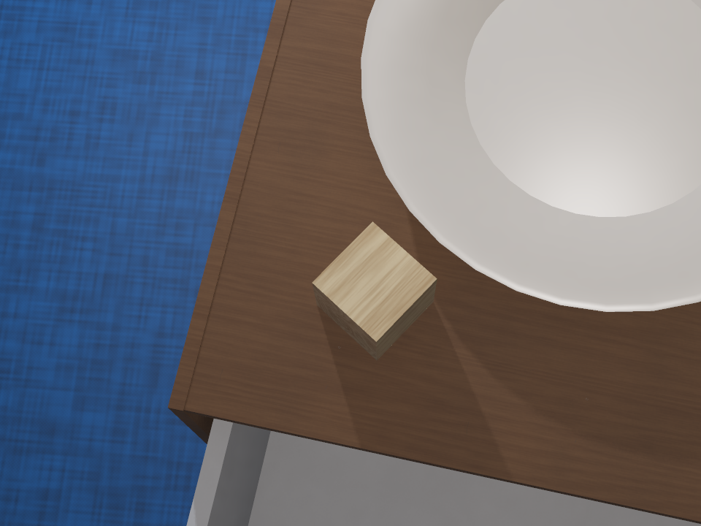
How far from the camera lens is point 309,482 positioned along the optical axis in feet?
1.877

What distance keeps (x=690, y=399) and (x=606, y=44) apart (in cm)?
14.4

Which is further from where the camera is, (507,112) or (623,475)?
(507,112)

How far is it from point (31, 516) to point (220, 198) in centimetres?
24.6

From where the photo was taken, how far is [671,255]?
42.3 cm

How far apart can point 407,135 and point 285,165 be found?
0.166 ft

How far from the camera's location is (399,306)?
0.401 meters

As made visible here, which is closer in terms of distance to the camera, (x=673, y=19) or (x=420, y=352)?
(x=420, y=352)

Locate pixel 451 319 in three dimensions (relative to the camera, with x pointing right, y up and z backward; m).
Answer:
(0.038, -0.021, -0.431)

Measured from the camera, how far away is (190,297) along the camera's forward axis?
0.779m

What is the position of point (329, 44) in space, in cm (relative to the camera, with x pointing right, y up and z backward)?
(-0.8, 8.9, -46.6)

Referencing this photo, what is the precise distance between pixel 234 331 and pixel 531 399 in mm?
114

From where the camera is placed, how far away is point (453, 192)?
43.2cm

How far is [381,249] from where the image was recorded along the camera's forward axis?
407mm

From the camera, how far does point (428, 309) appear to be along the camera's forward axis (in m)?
0.432

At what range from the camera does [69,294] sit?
78.2cm

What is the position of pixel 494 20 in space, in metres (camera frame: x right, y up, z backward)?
(0.058, 0.098, -0.462)

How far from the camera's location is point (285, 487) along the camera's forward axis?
57.2 centimetres

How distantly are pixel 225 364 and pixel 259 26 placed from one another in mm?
461

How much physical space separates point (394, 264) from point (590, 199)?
0.087 metres
